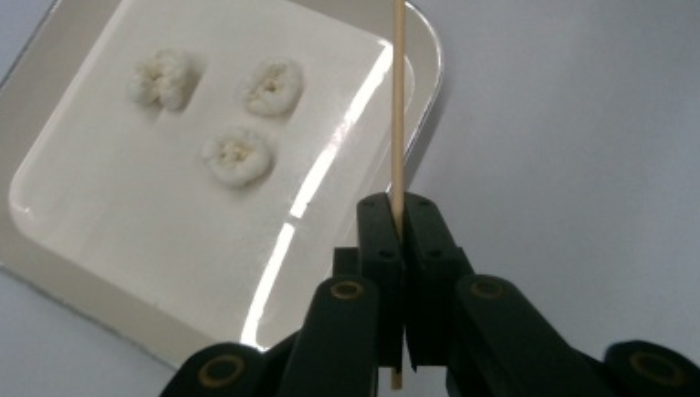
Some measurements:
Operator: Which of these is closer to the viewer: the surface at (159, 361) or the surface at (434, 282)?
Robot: The surface at (434, 282).
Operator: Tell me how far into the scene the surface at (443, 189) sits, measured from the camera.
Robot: Around 15.2 cm.
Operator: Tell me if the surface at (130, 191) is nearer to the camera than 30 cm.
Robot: Yes.
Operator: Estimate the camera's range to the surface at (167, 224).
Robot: Around 15.4 cm.
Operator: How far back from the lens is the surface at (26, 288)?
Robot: Around 15.5 cm.
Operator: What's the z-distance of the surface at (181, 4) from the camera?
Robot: Around 17.0 cm.
